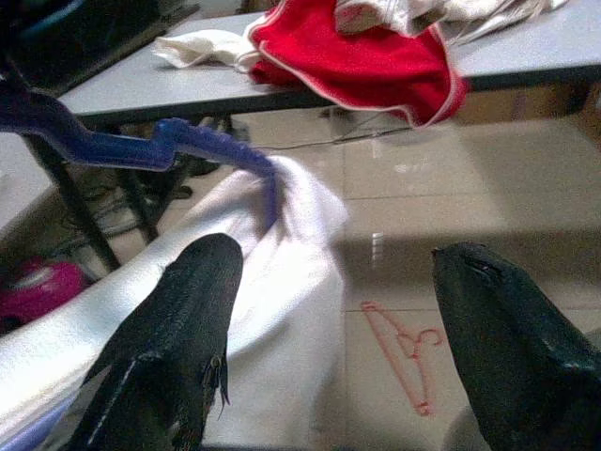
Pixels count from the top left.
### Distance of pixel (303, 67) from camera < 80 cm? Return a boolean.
true

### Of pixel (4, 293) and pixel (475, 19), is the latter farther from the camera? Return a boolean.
false

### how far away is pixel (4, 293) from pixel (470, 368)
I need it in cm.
115.7

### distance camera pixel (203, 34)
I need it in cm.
61.7

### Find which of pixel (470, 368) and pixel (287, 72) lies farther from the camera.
pixel (287, 72)

